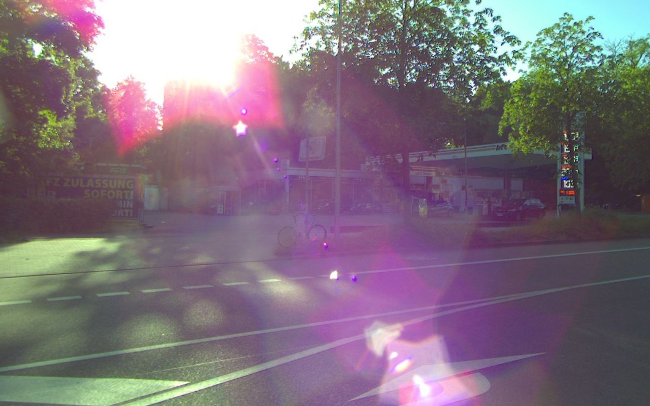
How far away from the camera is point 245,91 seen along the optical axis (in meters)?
62.1

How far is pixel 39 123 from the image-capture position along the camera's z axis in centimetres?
1907

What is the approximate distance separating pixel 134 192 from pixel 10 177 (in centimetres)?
724

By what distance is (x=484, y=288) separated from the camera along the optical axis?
8.10 metres

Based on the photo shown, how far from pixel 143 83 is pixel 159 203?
12.8m

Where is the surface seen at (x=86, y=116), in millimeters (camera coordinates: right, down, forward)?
(-22803, -7910, 45359)

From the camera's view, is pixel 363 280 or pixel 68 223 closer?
pixel 363 280

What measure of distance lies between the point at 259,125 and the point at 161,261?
159 ft

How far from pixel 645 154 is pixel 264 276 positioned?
25.2 m

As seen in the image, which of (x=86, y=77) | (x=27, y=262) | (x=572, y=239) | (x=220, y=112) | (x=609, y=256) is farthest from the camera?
(x=86, y=77)

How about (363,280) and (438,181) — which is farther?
(438,181)

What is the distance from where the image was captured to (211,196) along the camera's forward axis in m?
39.4

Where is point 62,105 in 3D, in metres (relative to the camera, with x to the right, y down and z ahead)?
(-10.84, -3.84, 19.49)

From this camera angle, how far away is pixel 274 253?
12.9 metres

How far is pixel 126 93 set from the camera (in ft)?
164

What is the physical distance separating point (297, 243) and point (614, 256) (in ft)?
26.3

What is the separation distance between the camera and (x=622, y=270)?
10.2 metres

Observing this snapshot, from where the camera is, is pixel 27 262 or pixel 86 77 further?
pixel 86 77

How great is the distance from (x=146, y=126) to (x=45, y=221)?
40431mm

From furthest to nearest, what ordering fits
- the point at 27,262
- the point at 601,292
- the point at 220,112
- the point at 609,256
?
the point at 220,112
the point at 609,256
the point at 27,262
the point at 601,292

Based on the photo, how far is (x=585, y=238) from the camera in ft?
64.7

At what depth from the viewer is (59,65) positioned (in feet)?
63.6

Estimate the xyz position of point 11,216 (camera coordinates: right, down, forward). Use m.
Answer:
(-11.91, 0.51, 17.91)
